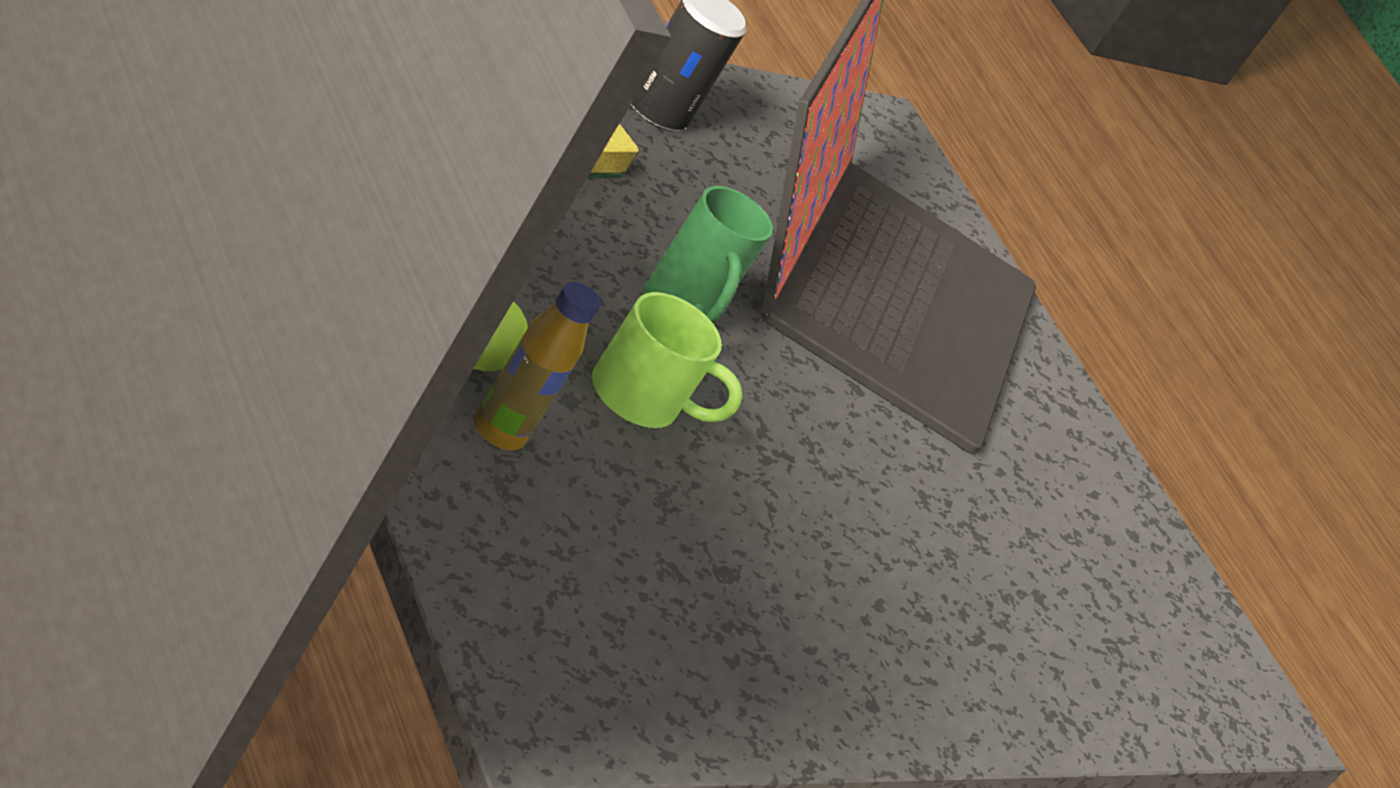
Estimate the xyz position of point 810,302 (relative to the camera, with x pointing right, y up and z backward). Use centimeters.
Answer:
(9.8, 8.1, -213.0)

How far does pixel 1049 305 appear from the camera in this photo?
4.173m

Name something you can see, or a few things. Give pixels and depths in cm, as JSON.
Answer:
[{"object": "can", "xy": [689, 62], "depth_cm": 220.0}, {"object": "mug", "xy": [712, 251], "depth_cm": 197.1}]

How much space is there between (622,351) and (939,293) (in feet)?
1.584

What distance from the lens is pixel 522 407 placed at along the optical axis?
176.2 centimetres

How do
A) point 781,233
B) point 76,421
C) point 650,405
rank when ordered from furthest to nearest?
1. point 781,233
2. point 650,405
3. point 76,421

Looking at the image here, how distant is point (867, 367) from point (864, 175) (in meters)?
0.319

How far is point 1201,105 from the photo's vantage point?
517.4 cm

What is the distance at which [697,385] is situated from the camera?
6.229 ft

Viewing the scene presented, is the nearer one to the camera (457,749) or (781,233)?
(457,749)

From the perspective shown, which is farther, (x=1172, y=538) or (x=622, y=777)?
(x=1172, y=538)

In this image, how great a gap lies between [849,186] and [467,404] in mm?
643

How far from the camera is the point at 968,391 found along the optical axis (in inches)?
84.75

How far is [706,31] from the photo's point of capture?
218.0 centimetres

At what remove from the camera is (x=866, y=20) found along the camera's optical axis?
2.191 m

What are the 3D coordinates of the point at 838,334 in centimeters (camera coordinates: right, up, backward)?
(12.2, 5.2, -211.4)

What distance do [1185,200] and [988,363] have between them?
2.685 meters

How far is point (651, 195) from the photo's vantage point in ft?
7.065
